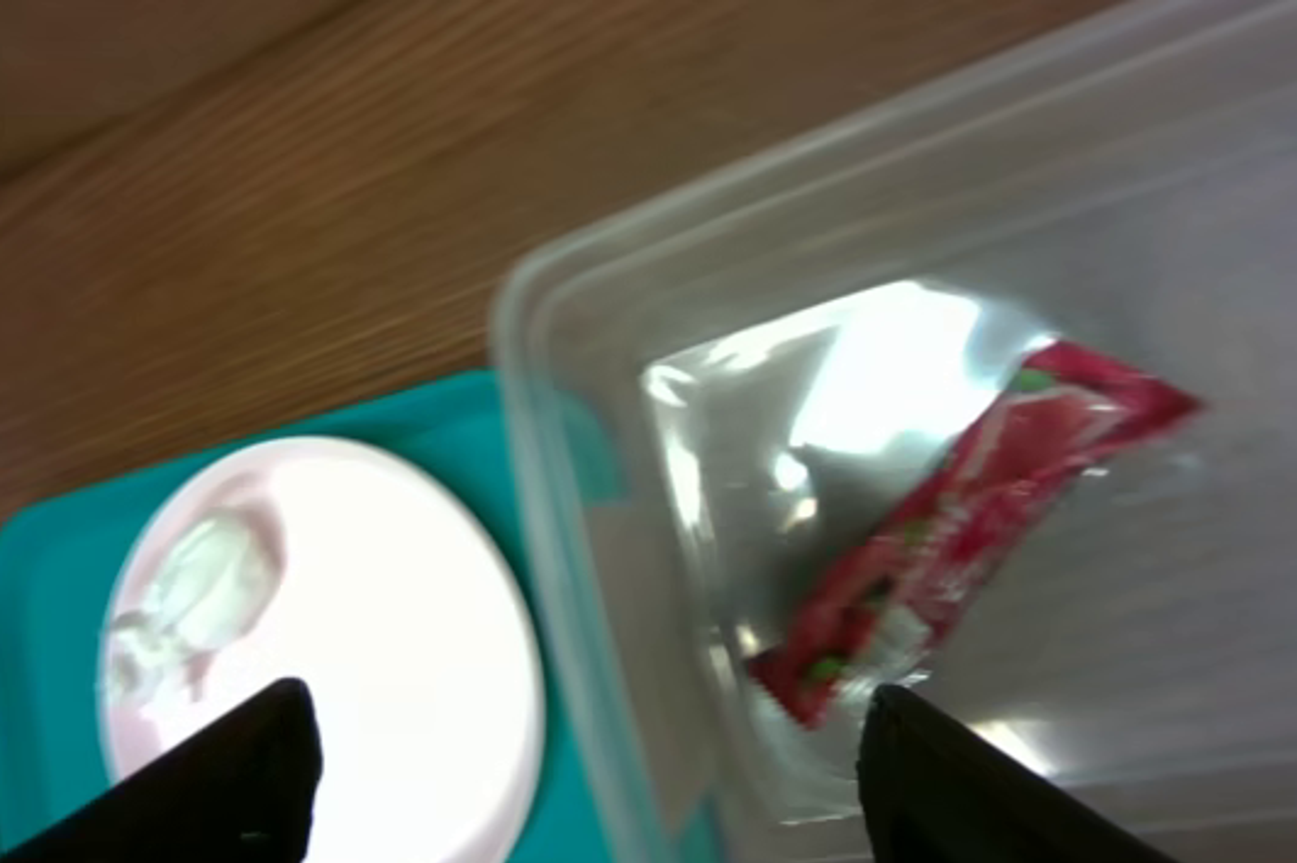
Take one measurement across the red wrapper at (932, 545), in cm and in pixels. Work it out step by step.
True span ≈ 14.4 cm
Endpoints: (771, 691), (1127, 369)
Span in the image = √((1127 - 771)² + (691 - 369)²) = 480 px
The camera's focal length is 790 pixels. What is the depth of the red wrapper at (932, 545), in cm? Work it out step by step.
Distance = focal length · true span / span in the image = 790 · 14.4 / 480 = 23.7 cm
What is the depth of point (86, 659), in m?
0.34
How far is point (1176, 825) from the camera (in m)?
0.23
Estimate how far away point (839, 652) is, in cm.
25.0
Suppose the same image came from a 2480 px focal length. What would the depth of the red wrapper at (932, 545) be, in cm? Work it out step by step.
Distance = focal length · true span / span in the image = 2480 · 14.4 / 480 = 74.4 cm
